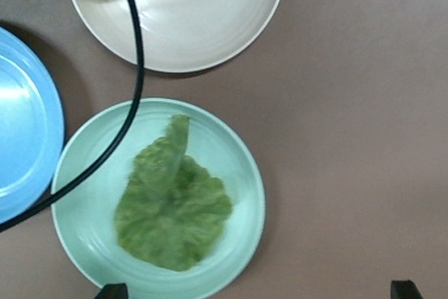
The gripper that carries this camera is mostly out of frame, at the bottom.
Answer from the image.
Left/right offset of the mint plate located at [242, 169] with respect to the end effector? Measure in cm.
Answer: My estimate is 3.0 cm to the left.
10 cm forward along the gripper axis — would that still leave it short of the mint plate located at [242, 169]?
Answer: yes
